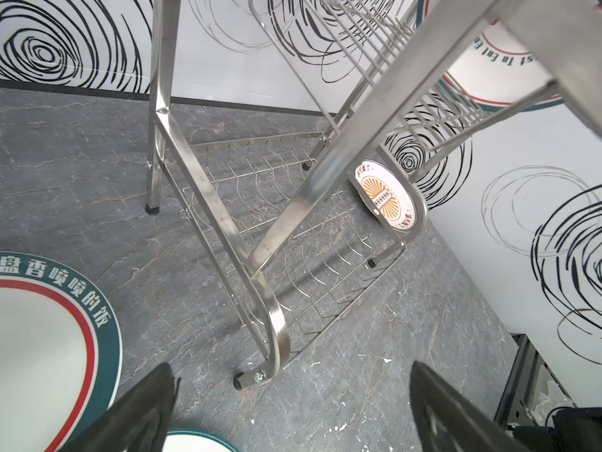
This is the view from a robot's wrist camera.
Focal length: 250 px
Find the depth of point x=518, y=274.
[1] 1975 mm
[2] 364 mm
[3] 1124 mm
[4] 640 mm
4
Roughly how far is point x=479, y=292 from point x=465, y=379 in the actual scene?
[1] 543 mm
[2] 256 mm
2
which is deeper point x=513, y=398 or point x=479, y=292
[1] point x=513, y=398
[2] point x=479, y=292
2
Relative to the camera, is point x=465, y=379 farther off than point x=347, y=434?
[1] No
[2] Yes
2
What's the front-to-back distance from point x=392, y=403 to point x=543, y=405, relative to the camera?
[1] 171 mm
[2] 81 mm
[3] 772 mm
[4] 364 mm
1
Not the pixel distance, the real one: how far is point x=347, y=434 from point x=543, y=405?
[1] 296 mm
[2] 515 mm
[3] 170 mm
2
